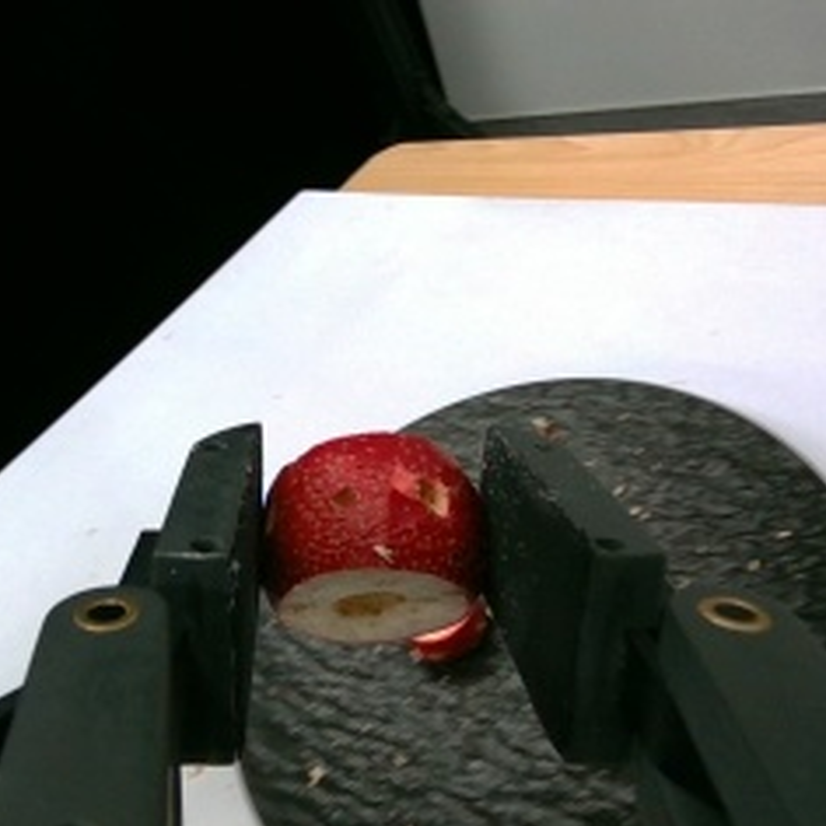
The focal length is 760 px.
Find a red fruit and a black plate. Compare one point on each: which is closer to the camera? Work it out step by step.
Red fruit: at (372, 568), depth ≈ 8.7 cm
Black plate: at (397, 747), depth ≈ 24.8 cm
Comparison: 8.7 < 24.8
Closer: red fruit
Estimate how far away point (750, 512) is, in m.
0.236
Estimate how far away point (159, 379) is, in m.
0.535
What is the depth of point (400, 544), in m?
0.087
